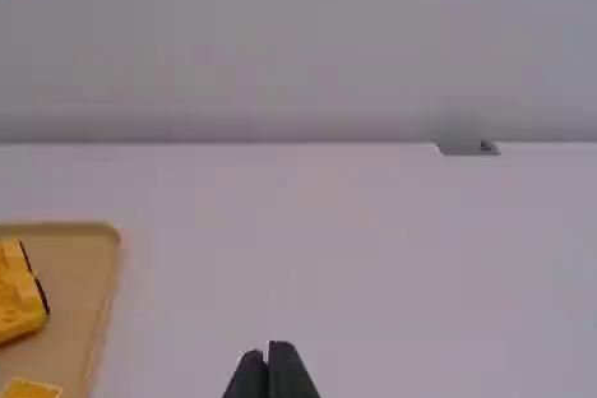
Give the along-axis distance from the fingertip plane to the brown tray at pixel (79, 264). (Unit: centimeters) Answer in JSON.
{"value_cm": 25.3}
Looking at the image, does the brown tray at pixel (79, 264) sit to the right of the end effector? Answer in JSON.
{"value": false}
